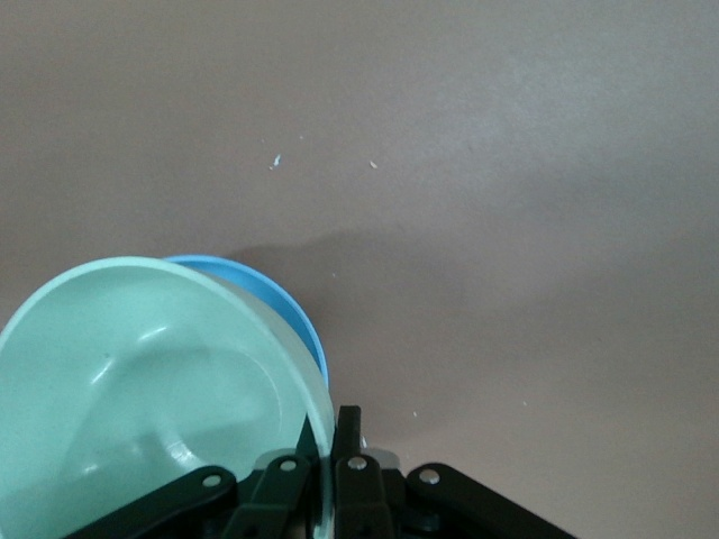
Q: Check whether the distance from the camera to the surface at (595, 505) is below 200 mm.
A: No
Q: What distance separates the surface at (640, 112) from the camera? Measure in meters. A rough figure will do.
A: 0.26 m
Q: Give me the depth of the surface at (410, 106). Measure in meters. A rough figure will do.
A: 0.26 m
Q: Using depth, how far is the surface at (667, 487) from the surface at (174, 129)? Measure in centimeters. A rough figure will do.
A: 39 cm
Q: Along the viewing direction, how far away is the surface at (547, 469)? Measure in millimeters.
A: 279 mm
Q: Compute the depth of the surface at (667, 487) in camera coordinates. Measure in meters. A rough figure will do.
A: 0.28 m
